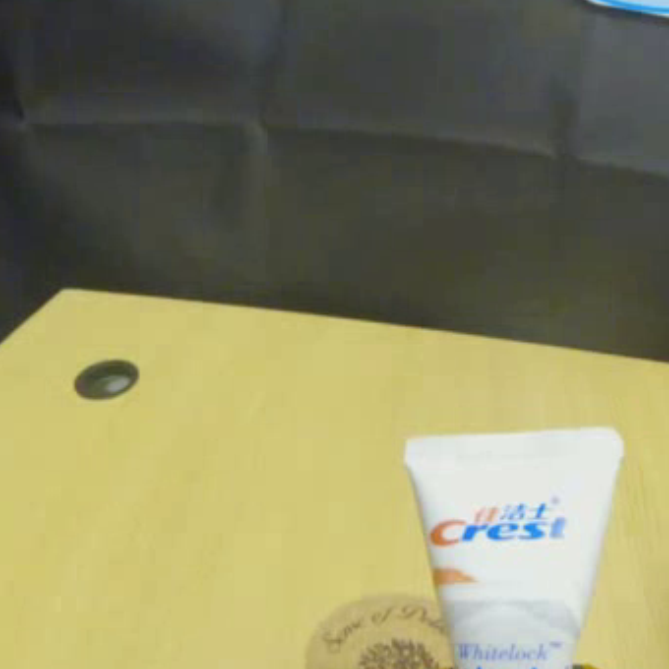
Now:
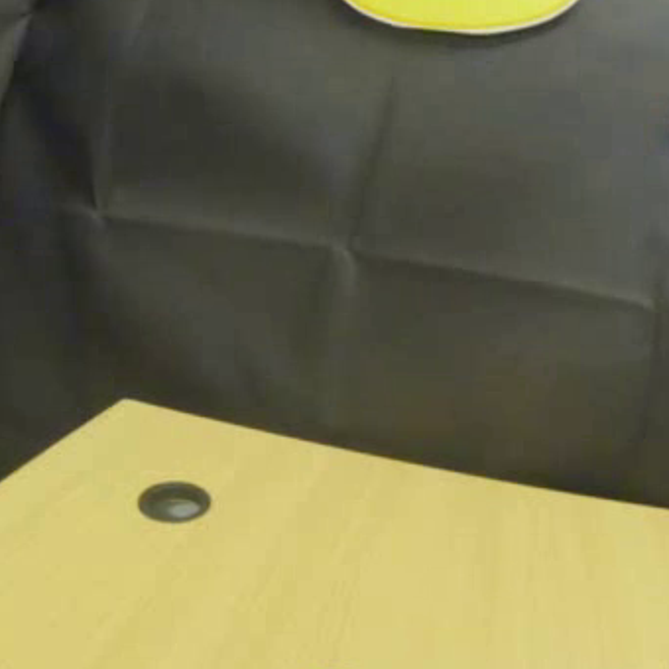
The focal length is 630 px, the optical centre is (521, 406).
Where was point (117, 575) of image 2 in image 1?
[60, 458]
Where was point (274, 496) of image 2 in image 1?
[198, 363]
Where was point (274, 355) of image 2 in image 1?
[199, 231]
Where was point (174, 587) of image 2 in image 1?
[109, 462]
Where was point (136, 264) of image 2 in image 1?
[64, 165]
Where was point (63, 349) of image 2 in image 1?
[8, 255]
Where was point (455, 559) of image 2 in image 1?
[361, 409]
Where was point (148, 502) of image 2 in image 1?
[85, 383]
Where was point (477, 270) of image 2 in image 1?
[382, 133]
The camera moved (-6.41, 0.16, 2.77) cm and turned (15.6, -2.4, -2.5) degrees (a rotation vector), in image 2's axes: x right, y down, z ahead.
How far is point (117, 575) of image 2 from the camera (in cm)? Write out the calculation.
Same point in image 1: (60, 458)
Lens distortion: too large to triangulate
Depth ≈ 34.0 cm
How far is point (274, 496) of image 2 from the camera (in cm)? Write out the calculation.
Same point in image 1: (198, 363)
Lens distortion: too large to triangulate
Depth ≈ 50.3 cm
